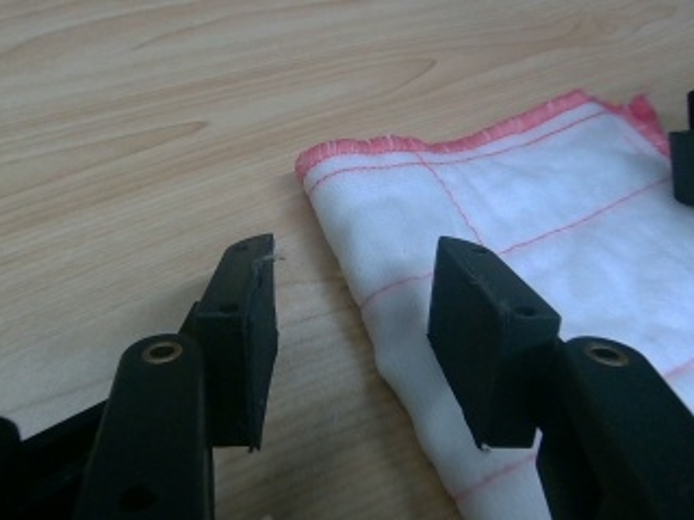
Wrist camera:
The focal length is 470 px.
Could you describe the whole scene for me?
Two black gripper jaws reach in from the bottom of the view, held open above a light wood-grain surface. A folded white cloth with a pink stitched edge and thin pink lines lies on the right, with one jaw over it. Another small dark object is partly visible at the right edge, and the left side of the surface is mostly bare.
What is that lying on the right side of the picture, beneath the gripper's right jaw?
It's a folded white cloth with pink edging and thin pink lines.
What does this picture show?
It shows an open black gripper over a folded white cloth with pink trim on a light wood-grain surface.
At what distance from the camera does the spot at (x=447, y=471) appear (centimeters)? Format: JSON
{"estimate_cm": 9.3}
Estimate depth: the cloth at (x=549, y=217). [centimeters] Format: JSON
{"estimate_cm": 14.5}
